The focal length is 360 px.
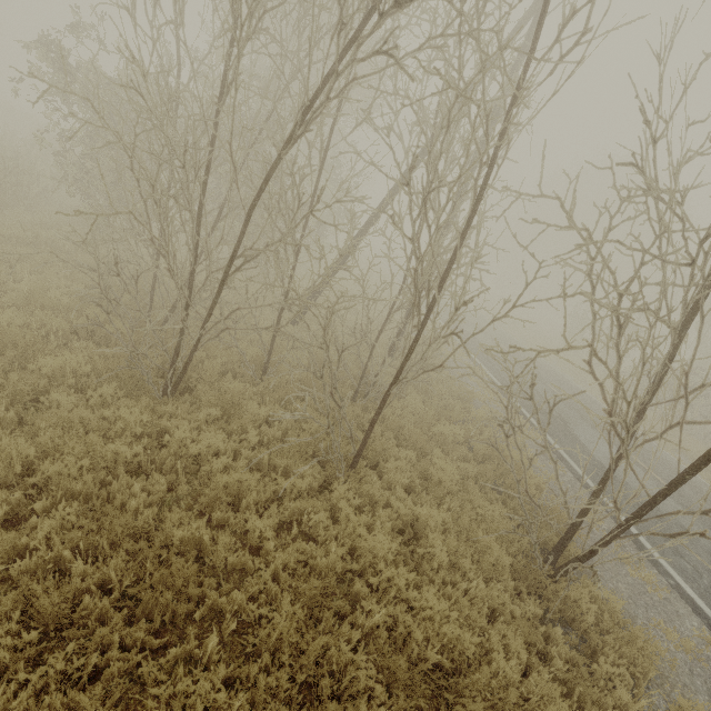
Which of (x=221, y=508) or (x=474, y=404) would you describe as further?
(x=474, y=404)

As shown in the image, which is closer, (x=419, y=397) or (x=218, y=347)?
(x=218, y=347)

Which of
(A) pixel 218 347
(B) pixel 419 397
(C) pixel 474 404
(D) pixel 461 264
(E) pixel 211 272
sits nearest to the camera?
(E) pixel 211 272

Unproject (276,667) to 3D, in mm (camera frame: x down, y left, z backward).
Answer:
(3323, 847, -3791)

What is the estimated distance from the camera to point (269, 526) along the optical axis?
196 inches

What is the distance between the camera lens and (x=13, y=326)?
6.05 meters

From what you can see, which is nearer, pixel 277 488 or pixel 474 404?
pixel 277 488

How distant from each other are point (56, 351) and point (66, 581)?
14.3 feet

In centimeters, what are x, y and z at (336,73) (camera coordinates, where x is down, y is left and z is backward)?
(-297, 20, -374)

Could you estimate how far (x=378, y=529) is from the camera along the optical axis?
5.56 metres

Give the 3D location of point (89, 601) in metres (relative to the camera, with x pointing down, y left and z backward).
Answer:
(2.39, 2.58, -3.45)

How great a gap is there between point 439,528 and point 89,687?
4726 millimetres

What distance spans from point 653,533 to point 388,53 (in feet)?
20.2

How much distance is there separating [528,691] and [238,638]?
11.4 feet

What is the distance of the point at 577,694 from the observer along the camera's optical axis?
4.36m

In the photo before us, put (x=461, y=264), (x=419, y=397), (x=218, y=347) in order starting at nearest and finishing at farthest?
(x=461, y=264) < (x=218, y=347) < (x=419, y=397)

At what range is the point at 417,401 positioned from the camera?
9.88 m

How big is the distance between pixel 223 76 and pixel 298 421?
5950 millimetres

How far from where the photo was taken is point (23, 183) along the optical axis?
39.7ft

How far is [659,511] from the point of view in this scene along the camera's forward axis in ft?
30.7

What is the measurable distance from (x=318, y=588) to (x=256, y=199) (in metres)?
4.98

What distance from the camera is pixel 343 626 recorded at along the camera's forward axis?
3.98m
